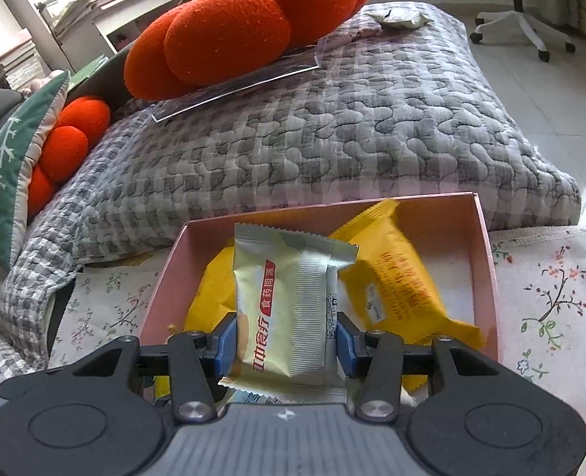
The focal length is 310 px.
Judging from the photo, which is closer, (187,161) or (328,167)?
(328,167)

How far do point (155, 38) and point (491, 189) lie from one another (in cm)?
38.4

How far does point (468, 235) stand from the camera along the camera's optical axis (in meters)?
0.199

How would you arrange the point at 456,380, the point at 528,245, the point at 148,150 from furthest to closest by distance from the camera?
the point at 148,150, the point at 528,245, the point at 456,380

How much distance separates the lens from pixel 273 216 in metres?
0.249

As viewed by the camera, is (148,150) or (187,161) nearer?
(187,161)

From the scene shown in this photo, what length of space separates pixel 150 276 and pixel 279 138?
207 mm

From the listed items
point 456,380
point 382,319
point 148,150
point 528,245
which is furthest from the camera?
point 148,150

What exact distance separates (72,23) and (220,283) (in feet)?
4.435

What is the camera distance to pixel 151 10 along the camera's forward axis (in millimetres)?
1075

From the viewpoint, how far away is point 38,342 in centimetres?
29.7

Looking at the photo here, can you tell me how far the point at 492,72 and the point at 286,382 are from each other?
1.317 metres

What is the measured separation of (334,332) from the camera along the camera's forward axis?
0.125 m

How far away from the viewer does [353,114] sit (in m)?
0.245

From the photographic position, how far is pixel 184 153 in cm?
31.1

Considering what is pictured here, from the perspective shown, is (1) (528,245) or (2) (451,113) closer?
(1) (528,245)

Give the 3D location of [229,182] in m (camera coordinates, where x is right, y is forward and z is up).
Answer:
(-0.058, 0.277, 0.052)

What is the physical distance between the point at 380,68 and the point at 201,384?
1.067ft

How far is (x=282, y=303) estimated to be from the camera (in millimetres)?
133

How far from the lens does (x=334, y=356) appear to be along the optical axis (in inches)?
4.85

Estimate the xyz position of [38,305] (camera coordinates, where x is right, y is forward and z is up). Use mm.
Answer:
(-346, 306, -90)

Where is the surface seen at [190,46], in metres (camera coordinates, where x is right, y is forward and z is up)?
(-0.103, 0.262, 0.198)

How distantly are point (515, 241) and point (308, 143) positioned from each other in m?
0.189
